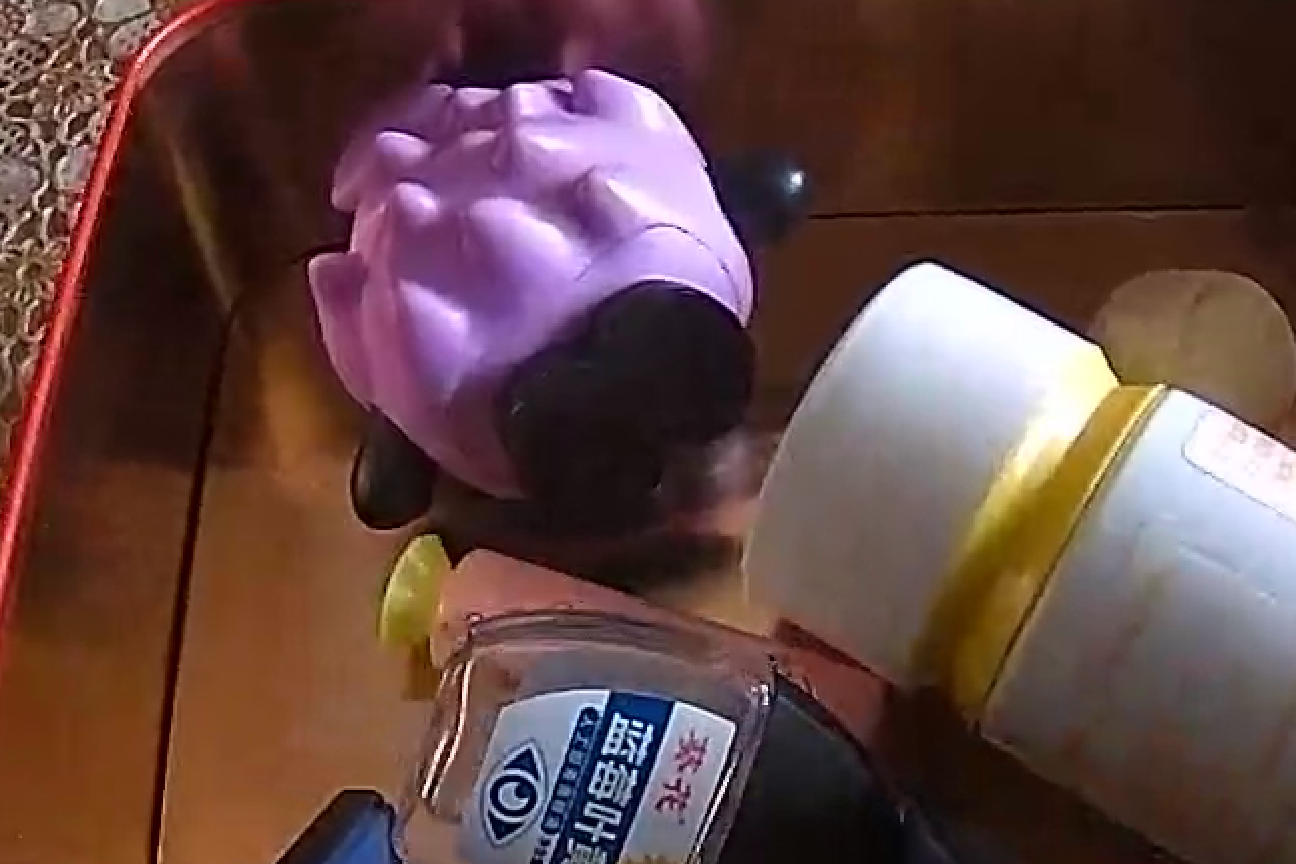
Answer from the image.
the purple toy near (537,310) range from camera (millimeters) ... 167
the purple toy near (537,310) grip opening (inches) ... 2.1
